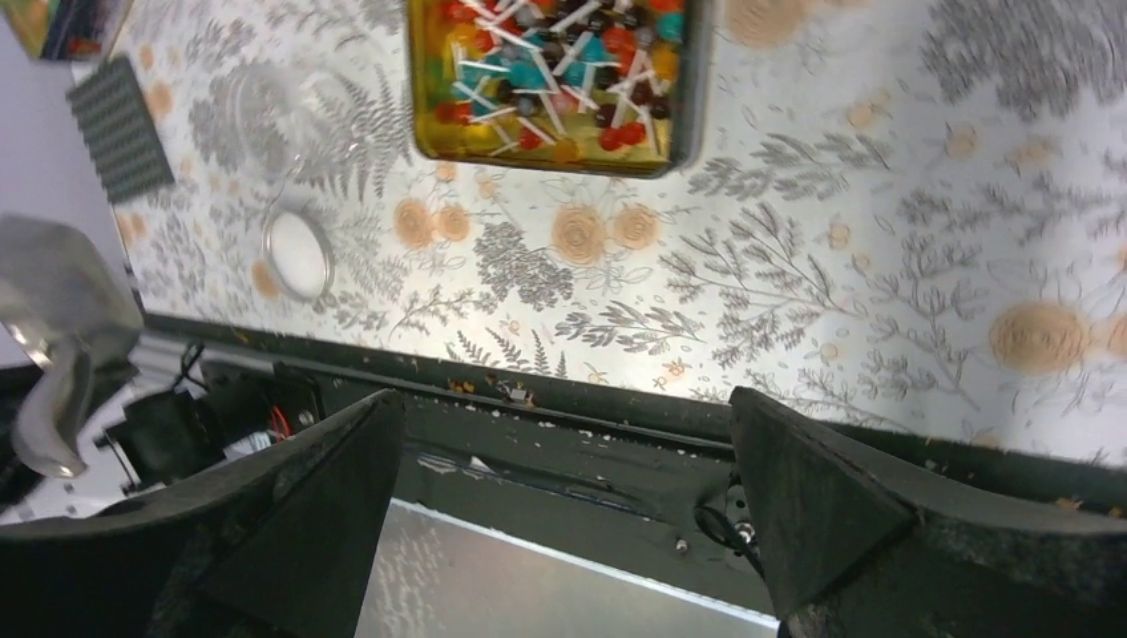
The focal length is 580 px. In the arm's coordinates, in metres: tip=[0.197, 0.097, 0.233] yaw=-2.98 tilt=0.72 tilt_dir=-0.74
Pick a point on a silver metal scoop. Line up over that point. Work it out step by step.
Silver metal scoop: pixel (72, 319)
Going straight down, the gripper lands at: (752, 245)
Error right in the image ≈ -0.276 m
Error up in the image ≈ -0.020 m
Image right, in the arm's axes = (cos(yaw), sin(yaw)) = (cos(-2.98), sin(-2.98)) = (-0.987, -0.161)
Image up, in the arm's axes = (-sin(yaw), cos(yaw)) = (0.161, -0.987)
Move = error right · image right + error up · image up = -0.276 · (-0.987, -0.161) + (-0.020) · (0.161, -0.987) = (0.269, 0.064) m
New position = tip + move = (0.197, 0.097) + (0.269, 0.064) = (0.466, 0.161) m
Distance to move = √(0.269² + 0.064²) = 0.277 m
Lined up to begin with (within 0.02 m)? 0.277 ≥ 0.02, so no
